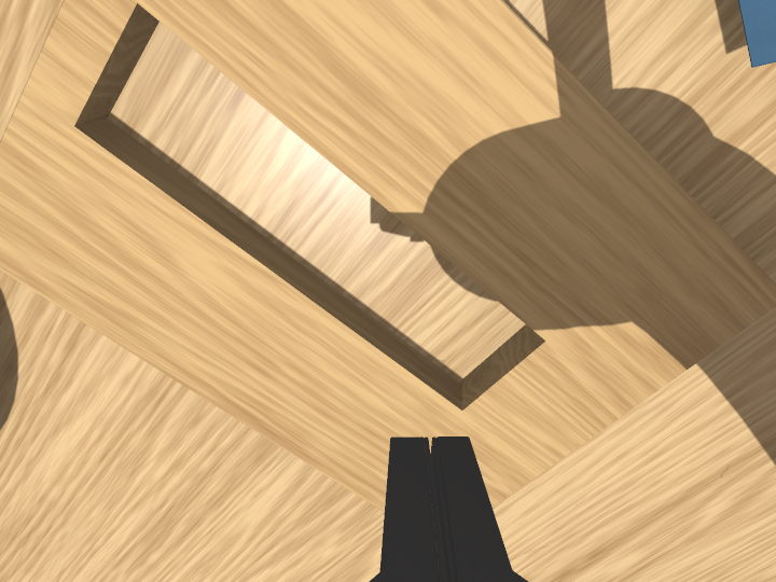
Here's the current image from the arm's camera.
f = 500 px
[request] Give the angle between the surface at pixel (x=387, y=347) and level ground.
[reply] roughly 89 deg
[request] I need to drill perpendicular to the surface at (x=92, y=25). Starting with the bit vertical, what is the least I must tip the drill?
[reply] roughly 0 deg
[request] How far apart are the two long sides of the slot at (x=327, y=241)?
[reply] roughly 40 mm
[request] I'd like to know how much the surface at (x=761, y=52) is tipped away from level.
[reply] roughly 54 deg
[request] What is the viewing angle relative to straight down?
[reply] roughly 27 deg
